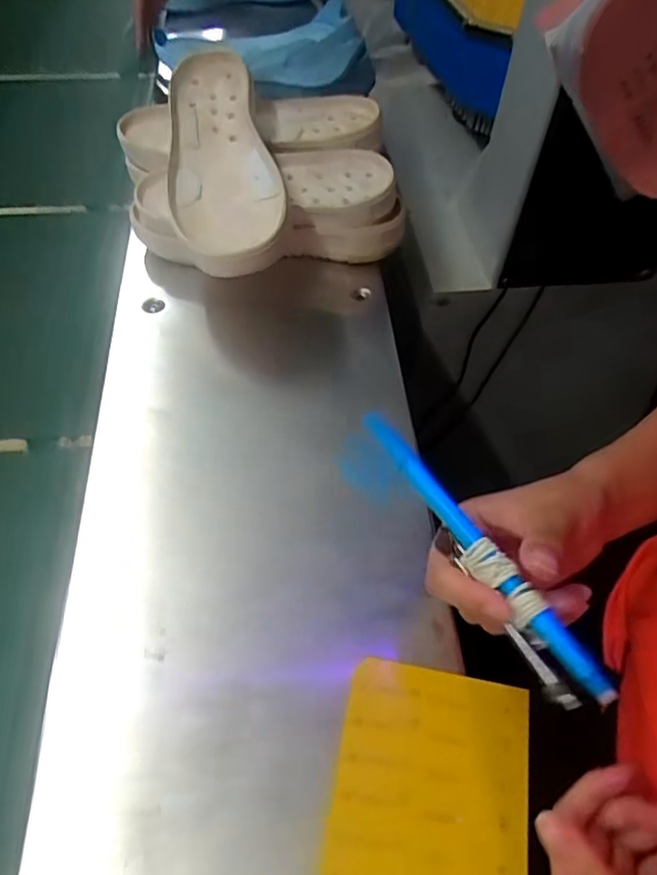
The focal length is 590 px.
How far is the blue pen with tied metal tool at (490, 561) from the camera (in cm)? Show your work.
Edges: (364, 418), (604, 706)
Real span across the line of sight ≈ 17.5 cm
Apparent span = √((604 - 364)² + (706 - 418)²) = 375 px
Depth = focal length × real span / apparent span = 590 × 17.5 / 375 = 27.5 cm
